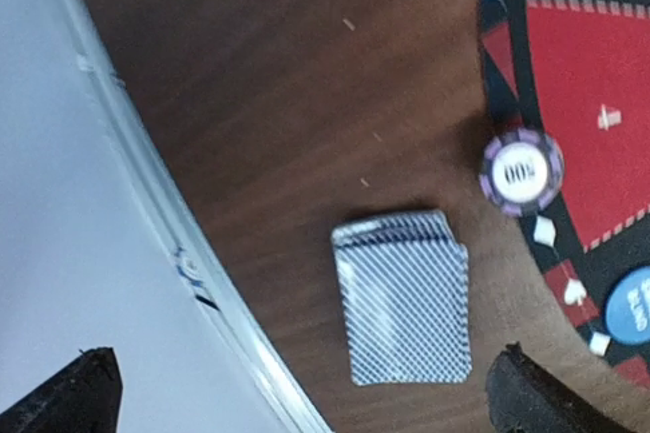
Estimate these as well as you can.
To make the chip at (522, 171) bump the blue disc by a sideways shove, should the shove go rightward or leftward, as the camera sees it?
Rightward.

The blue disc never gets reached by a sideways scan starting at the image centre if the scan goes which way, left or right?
Left.

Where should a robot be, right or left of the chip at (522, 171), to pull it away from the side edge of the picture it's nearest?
Left.

